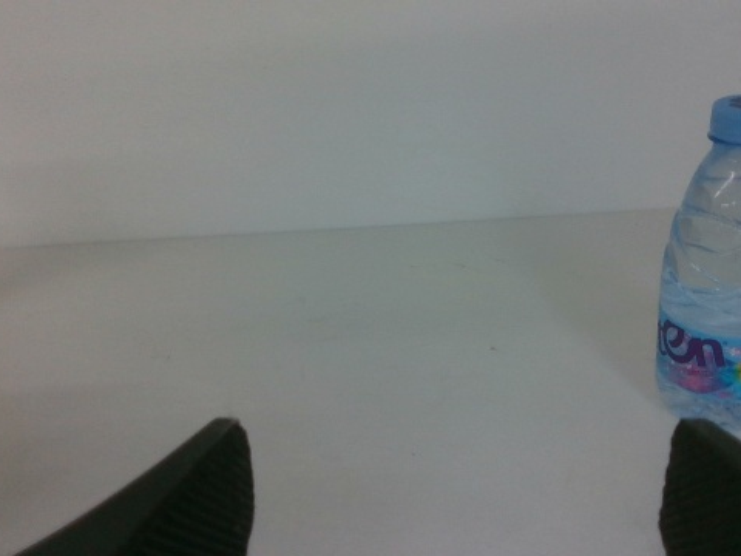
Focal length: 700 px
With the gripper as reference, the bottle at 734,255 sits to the right.
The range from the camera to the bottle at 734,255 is 0.315 metres.
